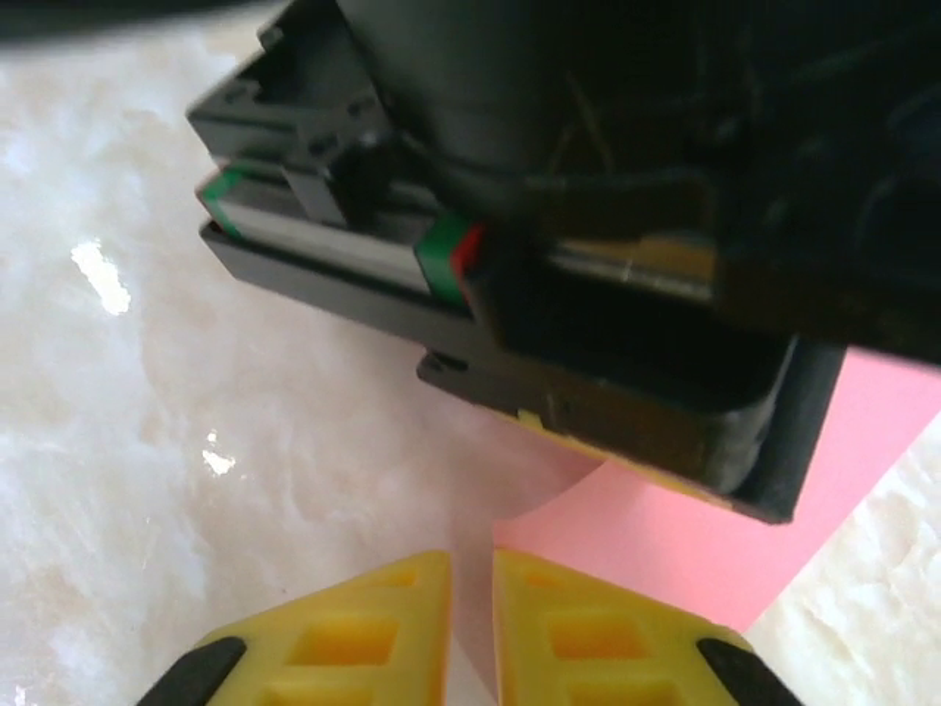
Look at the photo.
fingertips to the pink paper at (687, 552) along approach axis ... 5.5 centimeters
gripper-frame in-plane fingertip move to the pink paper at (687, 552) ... right by 6.1 centimeters, then down by 4.8 centimeters
